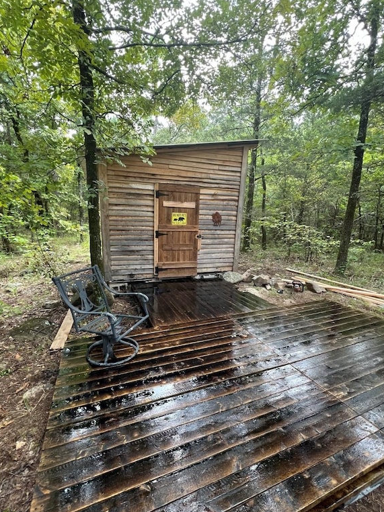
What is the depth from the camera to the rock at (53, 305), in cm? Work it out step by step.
Edges: (42, 307), (62, 303)
True size parallel to the image plane ≈ 35.7 cm
Apparent size = sqrt((62 - 42)^2 + (307 - 303)^2) = 20 px
Focal length ≈ 220 px
Depth = focal length * true size / apparent size = 220 * 35.7 / 20 = 392.7 cm
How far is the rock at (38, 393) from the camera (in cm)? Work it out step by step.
Edges: (22, 401), (50, 384)
True size parallel to the image plane ≈ 29.4 cm
Apparent size = sqrt((50 - 22)^2 + (401 - 384)^2) = 33 px
Depth = focal length * true size / apparent size = 220 * 29.4 / 33 = 196.0 cm
